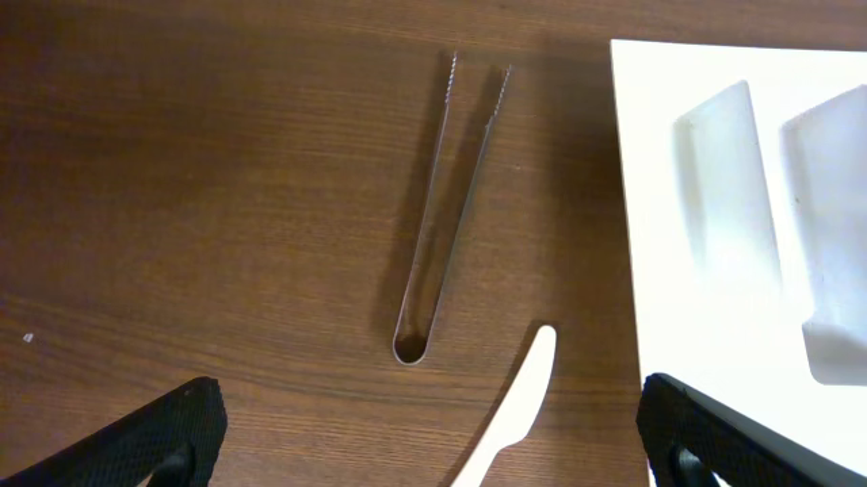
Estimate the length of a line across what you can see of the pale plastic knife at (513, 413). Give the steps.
Actual size ≈ 2.3 cm
Opposite edges: (500, 406), (532, 423)
Apparent size = √((532 - 500)² + (423 - 406)²) = 36 px
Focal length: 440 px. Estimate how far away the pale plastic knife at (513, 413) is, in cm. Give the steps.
Distance = focal length · actual size / apparent size = 440 · 2.3 / 36 = 28.1 cm
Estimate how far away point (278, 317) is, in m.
0.29
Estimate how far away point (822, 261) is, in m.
0.30
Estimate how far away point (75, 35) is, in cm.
33.7
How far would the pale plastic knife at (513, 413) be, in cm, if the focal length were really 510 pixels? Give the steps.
Distance = focal length · actual size / apparent size = 510 · 2.3 / 36 = 32.6 cm
